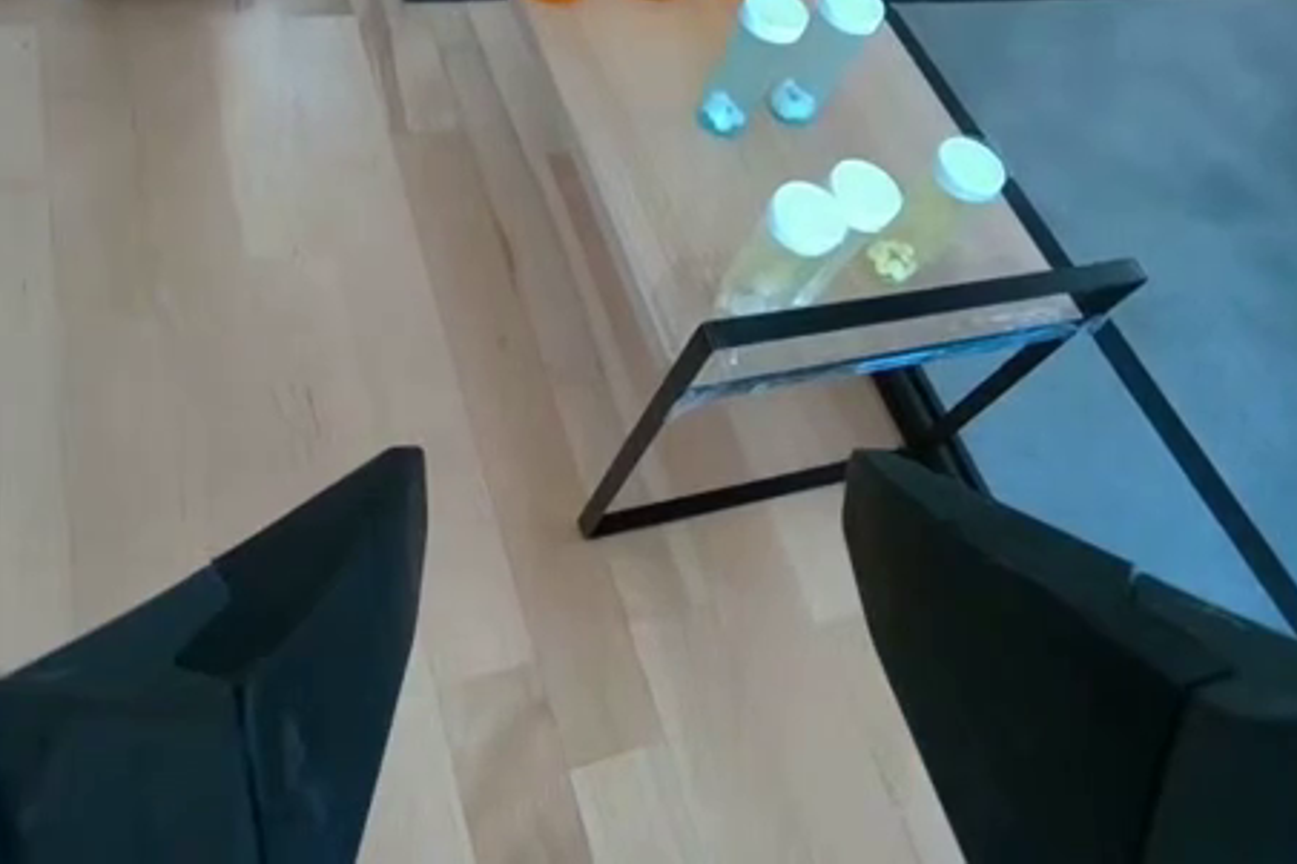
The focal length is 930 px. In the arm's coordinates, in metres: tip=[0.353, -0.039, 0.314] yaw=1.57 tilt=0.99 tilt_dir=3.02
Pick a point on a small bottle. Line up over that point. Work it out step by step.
Small bottle: pixel (776, 15)
Spot straight below the gripper: (413, 848)
Error right in the picture: about 0.104 m
Error up in the picture: about 0.273 m
Picture right, in the arm's axes = (cos(yaw), sin(yaw)) = (cos(1.57), sin(1.57)) = (0.001, 1.000)
Picture up, in the arm's axes = (-sin(yaw), cos(yaw)) = (-1.000, 0.001)
Move = error right * picture right + error up * picture up = 0.104 * (0.001, 1.000) + 0.273 * (-1.000, 0.001) = (-0.273, 0.104) m
Goal = tip + move = (0.353, -0.039) + (-0.273, 0.104) = (0.080, 0.065) m
Length of the move = sqrt((-0.273)^2 + 0.104^2) = 0.292 m
Lined up already (within 0.02 m)? 0.292 >= 0.02, so no
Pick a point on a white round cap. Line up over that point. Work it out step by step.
White round cap: pixel (807, 219)
Spot straight below the gripper: (413, 848)
Error right in the picture: about 0.101 m
Error up in the picture: about 0.166 m
Picture right, in the arm's axes = (cos(yaw), sin(yaw)) = (cos(1.57), sin(1.57)) = (0.001, 1.000)
Picture up, in the arm's axes = (-sin(yaw), cos(yaw)) = (-1.000, 0.001)
Move = error right * picture right + error up * picture up = 0.101 * (0.001, 1.000) + 0.166 * (-1.000, 0.001) = (-0.166, 0.101) m
Goal = tip + move = (0.353, -0.039) + (-0.166, 0.101) = (0.187, 0.062) m
Length of the move = sqrt((-0.166)^2 + 0.101^2) = 0.194 m
Lined up already (within 0.02 m)? 0.194 >= 0.02, so no
